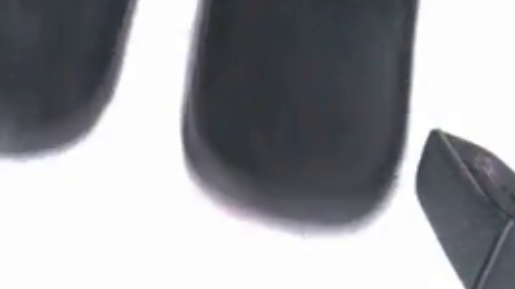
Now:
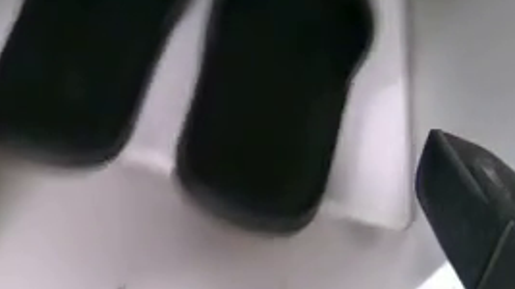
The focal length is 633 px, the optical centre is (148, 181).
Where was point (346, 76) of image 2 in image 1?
out of view
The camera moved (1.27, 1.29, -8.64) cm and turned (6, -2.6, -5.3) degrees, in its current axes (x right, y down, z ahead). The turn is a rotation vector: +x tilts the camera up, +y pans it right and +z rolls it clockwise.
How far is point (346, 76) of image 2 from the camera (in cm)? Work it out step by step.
In image 1: out of view, so can't triangulate
Depth by eye ≈ 31.6 cm
